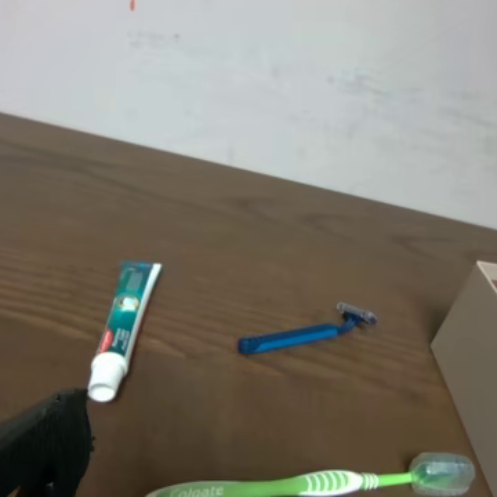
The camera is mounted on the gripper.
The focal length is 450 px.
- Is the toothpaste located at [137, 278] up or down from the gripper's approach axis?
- Down
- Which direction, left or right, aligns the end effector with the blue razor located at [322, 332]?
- Right
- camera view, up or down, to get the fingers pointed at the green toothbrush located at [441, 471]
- Down
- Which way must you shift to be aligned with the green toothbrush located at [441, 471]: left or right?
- Right
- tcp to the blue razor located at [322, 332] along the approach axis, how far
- 22.4 cm
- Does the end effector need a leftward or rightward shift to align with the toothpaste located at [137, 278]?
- Left
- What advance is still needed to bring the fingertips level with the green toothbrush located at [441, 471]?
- 11.1 cm
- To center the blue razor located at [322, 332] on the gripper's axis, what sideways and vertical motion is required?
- Right 2.1 cm, down 14.5 cm
